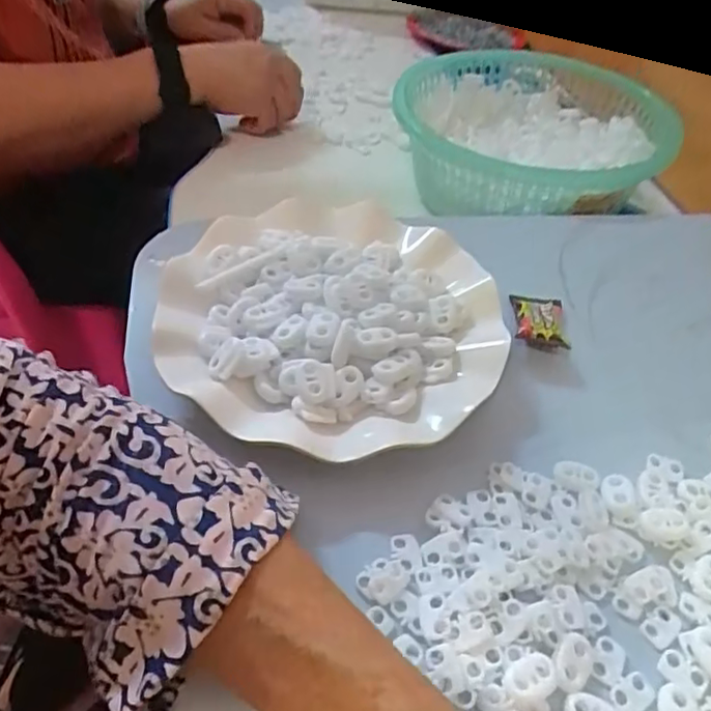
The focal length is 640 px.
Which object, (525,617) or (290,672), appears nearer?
(290,672)

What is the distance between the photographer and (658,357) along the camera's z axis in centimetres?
38.6

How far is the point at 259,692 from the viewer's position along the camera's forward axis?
212 millimetres

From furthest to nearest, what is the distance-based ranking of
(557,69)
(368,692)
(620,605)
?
(557,69), (620,605), (368,692)

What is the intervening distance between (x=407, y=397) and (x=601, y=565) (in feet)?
0.376

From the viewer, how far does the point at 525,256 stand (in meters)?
0.443

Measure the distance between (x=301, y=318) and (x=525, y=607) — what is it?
0.565ft

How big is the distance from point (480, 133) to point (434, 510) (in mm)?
436

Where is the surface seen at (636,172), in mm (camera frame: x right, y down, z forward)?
(216, -141, 495)

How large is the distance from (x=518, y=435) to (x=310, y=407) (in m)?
0.106

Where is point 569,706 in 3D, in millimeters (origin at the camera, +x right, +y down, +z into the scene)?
(80, 131, 241)

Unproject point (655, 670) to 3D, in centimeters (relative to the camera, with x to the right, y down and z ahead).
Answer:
(11.9, 12.5, 25.6)

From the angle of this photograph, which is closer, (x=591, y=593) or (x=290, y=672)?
(x=290, y=672)

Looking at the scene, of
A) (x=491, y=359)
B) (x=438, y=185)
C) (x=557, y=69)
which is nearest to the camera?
(x=491, y=359)

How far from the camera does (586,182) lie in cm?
49.2

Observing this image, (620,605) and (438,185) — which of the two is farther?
(438,185)

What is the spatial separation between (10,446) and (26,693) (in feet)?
2.727

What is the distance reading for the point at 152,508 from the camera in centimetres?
22.6

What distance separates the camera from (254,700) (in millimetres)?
214

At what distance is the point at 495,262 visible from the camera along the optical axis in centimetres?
45.6

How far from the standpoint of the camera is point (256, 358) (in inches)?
12.63

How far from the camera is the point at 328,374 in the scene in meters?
0.312

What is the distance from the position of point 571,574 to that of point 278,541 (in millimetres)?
135
